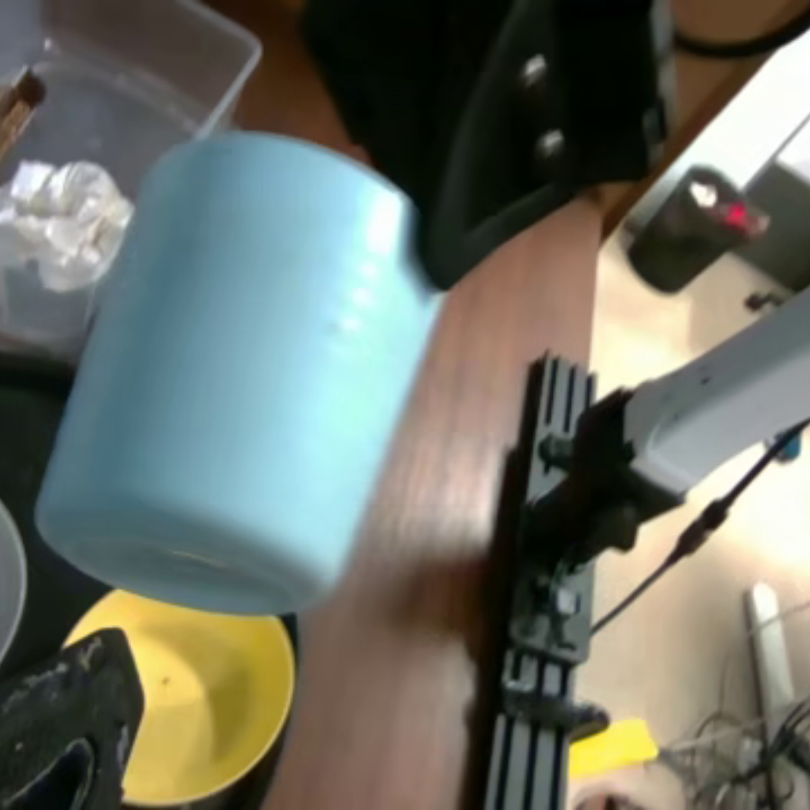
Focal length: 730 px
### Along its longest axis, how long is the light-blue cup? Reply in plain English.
Based on the photo, the length of the light-blue cup is estimated at 0.099 metres.

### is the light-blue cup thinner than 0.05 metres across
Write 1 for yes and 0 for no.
0

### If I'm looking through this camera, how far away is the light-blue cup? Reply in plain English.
Relative to the camera, the light-blue cup sits at a depth of 0.138 metres.

